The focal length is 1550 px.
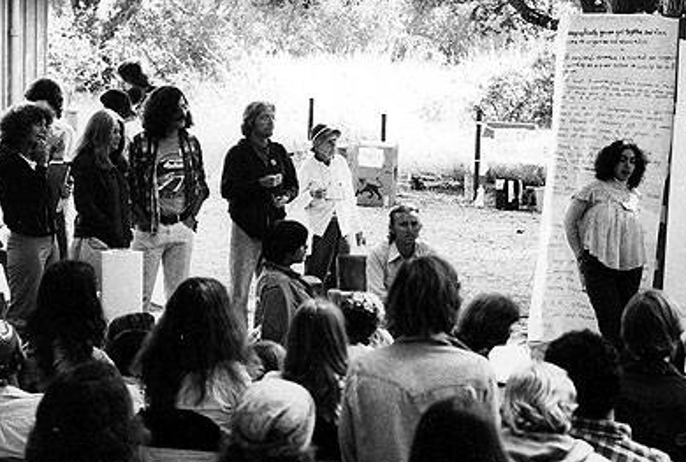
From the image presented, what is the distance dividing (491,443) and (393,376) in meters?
1.45

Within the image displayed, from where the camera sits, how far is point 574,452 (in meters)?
4.02

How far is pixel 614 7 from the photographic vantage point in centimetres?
1111

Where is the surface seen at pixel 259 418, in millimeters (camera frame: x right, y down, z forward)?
(-194, 439, 3631)

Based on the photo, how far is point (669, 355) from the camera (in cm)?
511

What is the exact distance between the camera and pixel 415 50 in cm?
3244

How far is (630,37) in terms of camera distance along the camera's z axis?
9.57 metres

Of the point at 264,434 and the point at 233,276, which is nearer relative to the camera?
the point at 264,434

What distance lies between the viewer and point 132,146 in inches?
355

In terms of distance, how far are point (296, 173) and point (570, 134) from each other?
1.77m

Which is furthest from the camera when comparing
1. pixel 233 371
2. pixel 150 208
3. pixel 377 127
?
pixel 377 127

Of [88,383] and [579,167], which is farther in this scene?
[579,167]

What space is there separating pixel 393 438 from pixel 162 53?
24.2 metres

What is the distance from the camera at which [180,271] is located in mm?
9291

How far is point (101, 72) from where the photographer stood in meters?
26.0

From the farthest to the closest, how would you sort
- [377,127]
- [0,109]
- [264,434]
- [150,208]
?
[377,127] → [0,109] → [150,208] → [264,434]

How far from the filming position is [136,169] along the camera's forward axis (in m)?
8.97

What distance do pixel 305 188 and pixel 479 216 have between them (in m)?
8.17

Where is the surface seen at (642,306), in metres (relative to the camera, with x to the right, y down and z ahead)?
(1.00, 0.25, 5.11)

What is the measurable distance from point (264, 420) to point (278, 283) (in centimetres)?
348

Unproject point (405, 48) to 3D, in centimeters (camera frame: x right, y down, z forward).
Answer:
(132, -385, 3280)

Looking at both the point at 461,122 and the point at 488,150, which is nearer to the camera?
the point at 488,150

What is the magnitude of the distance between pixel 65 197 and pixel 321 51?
2539 centimetres
